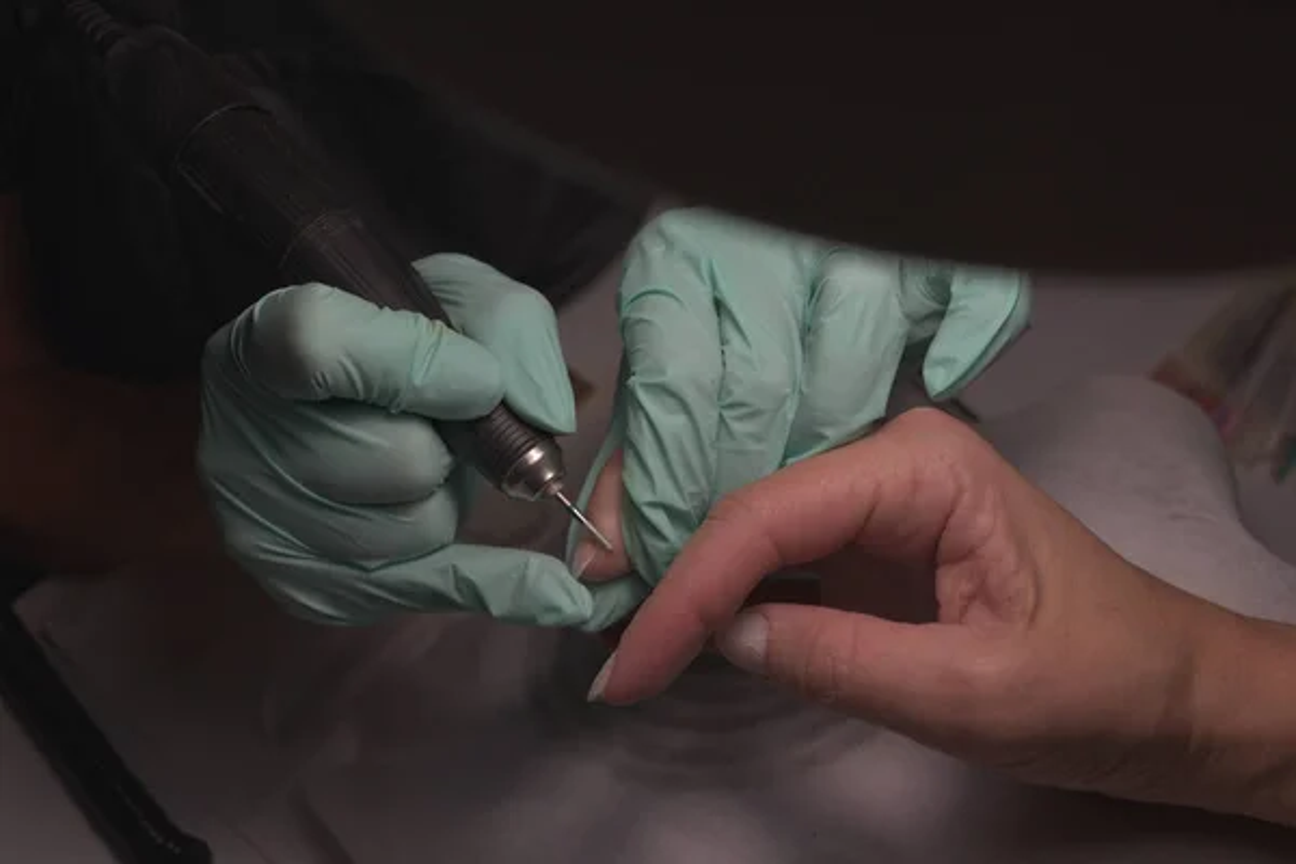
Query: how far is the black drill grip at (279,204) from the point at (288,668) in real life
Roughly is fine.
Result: 17 centimeters
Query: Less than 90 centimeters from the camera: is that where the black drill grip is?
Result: Yes
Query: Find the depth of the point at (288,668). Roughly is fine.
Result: 60 centimeters
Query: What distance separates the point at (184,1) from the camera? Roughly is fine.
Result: 53 centimeters
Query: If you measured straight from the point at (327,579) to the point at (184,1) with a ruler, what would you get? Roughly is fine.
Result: 16 centimeters
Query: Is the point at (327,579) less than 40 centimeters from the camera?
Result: No
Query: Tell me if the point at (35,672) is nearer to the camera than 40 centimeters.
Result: No
